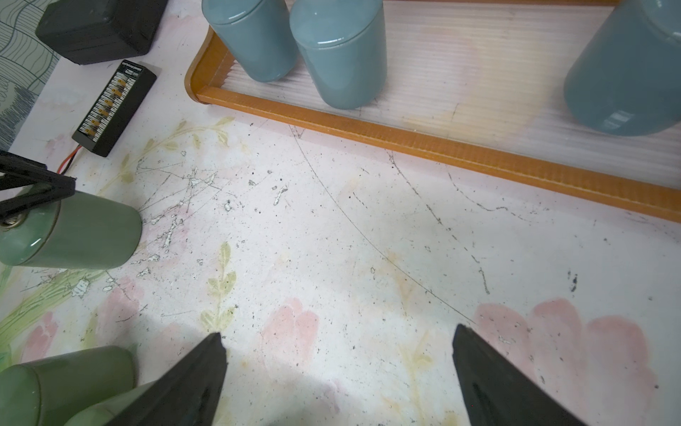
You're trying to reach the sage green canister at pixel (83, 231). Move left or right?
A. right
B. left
B
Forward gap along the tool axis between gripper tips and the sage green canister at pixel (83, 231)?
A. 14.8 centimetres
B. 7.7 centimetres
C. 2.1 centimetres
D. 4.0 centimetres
A
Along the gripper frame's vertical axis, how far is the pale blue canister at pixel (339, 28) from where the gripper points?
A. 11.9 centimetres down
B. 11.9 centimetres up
B
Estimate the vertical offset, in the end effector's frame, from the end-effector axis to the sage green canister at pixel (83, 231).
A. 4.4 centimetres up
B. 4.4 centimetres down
B
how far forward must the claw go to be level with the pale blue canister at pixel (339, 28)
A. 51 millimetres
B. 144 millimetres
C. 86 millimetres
B
